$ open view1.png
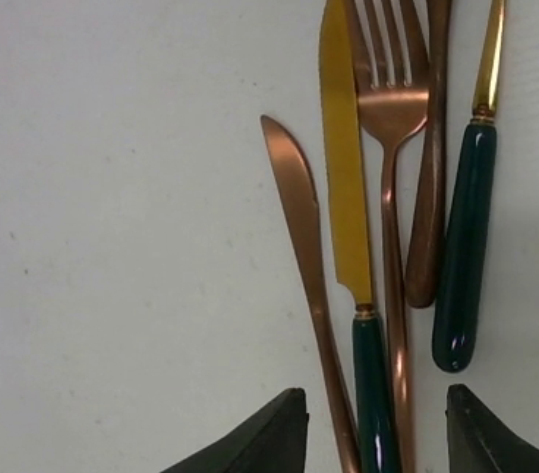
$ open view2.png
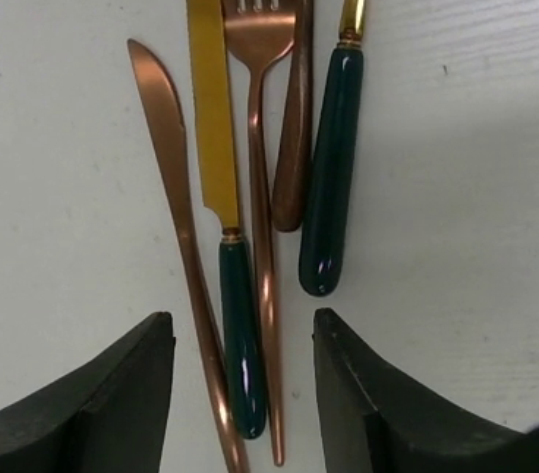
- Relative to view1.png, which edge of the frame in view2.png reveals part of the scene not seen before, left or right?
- Right
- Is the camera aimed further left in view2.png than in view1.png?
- No
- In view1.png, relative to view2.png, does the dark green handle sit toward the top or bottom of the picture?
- Bottom
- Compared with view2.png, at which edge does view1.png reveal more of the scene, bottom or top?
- Top
